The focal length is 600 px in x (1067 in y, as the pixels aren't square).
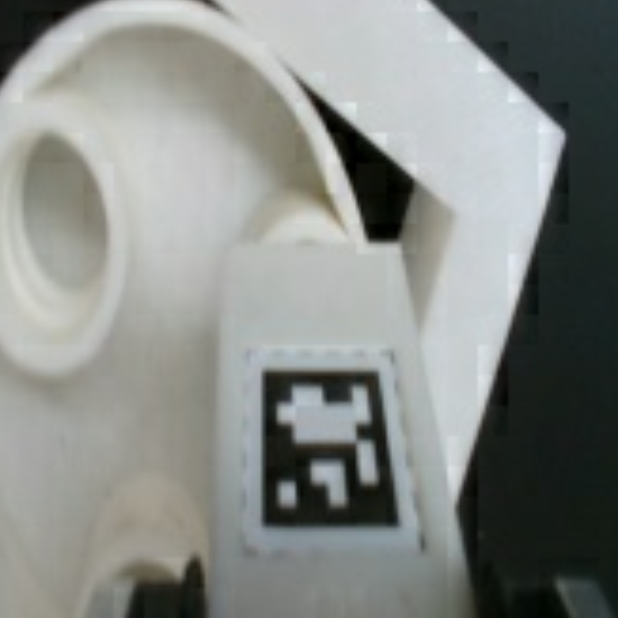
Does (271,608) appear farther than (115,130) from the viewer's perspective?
No

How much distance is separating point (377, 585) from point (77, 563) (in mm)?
113

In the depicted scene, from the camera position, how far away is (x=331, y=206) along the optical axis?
14.4 centimetres

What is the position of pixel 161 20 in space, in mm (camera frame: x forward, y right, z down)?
(131, -32, -35)

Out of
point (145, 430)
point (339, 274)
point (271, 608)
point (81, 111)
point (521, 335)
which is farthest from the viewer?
point (521, 335)

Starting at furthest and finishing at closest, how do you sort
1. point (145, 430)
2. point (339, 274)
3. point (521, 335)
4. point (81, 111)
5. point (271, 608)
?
point (521, 335) > point (145, 430) > point (81, 111) > point (339, 274) > point (271, 608)

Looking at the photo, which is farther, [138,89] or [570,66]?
[570,66]

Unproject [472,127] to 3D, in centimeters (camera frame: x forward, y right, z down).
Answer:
(13.7, 3.7, -2.3)

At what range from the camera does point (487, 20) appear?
0.16 m

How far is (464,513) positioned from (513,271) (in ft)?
0.20

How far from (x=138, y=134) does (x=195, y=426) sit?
0.149 feet

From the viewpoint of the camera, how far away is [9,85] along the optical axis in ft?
0.42

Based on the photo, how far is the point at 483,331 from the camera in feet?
0.48

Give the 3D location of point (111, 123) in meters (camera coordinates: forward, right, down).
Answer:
(0.142, -0.047, -0.025)

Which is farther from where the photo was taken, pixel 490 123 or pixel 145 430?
pixel 145 430

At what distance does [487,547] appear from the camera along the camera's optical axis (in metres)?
0.19

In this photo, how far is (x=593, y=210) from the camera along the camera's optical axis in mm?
178

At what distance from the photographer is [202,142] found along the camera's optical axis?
0.15m

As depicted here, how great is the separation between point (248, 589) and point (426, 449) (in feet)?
0.09

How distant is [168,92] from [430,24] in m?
0.06

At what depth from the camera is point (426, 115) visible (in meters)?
0.14

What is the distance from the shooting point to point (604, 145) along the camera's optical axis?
6.89 inches

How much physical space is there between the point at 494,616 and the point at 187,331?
0.10m
